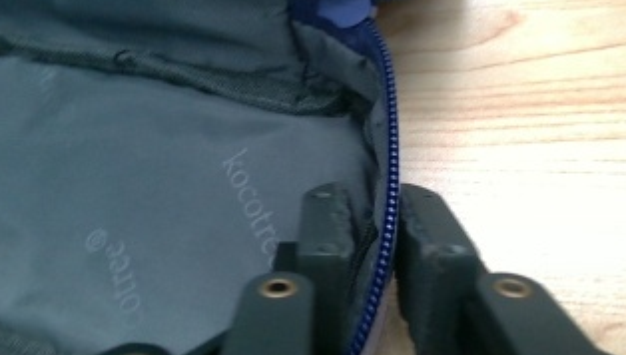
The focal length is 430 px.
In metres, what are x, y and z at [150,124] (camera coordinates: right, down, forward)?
(-0.051, -0.017, 0.140)

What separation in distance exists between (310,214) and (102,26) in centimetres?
11.5

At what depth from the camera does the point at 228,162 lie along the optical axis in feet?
0.408

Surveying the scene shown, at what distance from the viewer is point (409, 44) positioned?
143mm

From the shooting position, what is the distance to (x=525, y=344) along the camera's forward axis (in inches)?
2.13

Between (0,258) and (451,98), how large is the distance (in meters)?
0.137

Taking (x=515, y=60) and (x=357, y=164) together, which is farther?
(x=515, y=60)

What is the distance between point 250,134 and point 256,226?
31mm

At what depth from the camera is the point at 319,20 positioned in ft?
0.375

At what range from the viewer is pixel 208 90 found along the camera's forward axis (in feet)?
0.459

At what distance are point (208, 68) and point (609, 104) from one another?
0.123m

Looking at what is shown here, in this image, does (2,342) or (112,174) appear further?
(112,174)

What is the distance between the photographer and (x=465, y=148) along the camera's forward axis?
0.127m

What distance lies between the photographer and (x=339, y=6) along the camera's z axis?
4.33 inches

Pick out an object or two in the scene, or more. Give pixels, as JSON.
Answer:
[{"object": "blue zipper", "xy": [389, 134]}]

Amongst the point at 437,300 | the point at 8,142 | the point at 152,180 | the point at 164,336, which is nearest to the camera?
the point at 437,300

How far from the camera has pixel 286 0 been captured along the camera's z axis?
0.119 metres

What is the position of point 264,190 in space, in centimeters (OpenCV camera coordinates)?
(-1.3, 0.3, 11.6)
